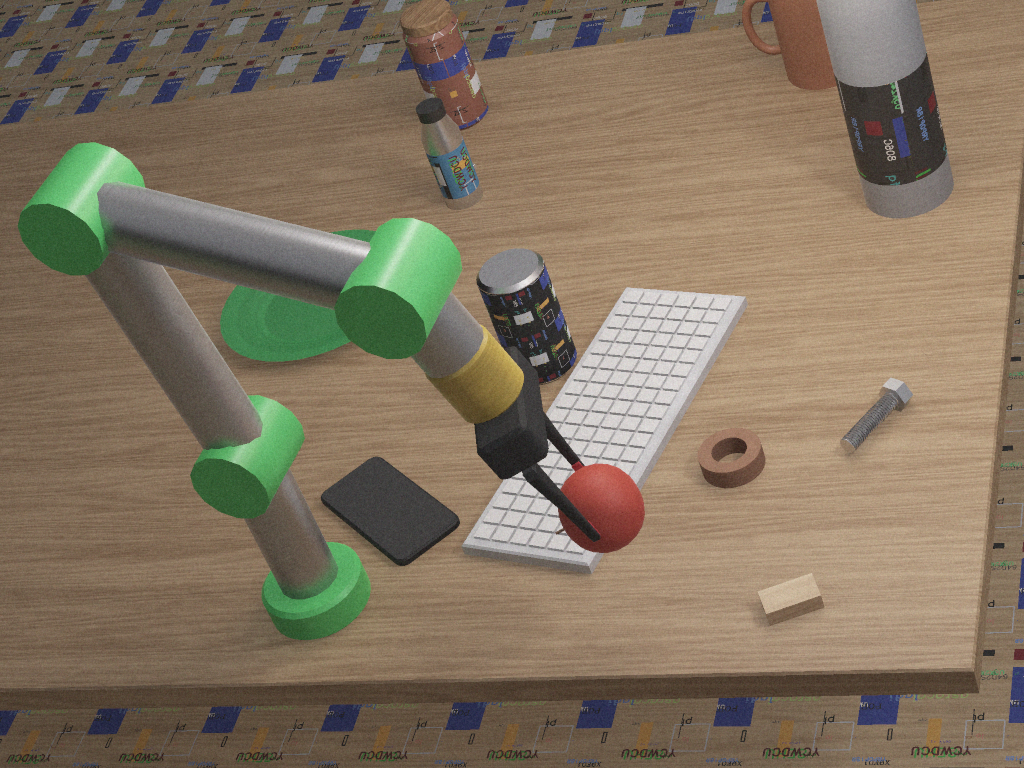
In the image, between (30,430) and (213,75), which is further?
(213,75)

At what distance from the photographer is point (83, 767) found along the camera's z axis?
9.189 ft

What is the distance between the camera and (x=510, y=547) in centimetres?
188.6

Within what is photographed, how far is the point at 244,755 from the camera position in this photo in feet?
8.957

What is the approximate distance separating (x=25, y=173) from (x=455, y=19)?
2.086 ft

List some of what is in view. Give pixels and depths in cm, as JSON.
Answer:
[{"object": "block", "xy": [791, 599], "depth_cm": 173.9}, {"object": "bolt", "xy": [877, 413], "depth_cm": 187.0}]

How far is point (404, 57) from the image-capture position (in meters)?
3.968

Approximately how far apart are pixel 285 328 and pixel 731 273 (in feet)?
1.571

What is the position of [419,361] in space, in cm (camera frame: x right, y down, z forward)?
(-6.8, -1.7, 159.3)

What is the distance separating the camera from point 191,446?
216.1 cm

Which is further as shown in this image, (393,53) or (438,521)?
(393,53)

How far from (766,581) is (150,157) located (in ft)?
3.794

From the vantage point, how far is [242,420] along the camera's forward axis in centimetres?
177.1

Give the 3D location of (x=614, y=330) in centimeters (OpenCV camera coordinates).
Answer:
(9.8, -5.1, 207.0)

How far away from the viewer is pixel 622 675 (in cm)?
175.1

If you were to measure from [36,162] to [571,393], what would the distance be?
0.993 meters

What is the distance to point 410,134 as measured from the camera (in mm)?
2490

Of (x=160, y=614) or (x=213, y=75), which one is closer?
(x=160, y=614)
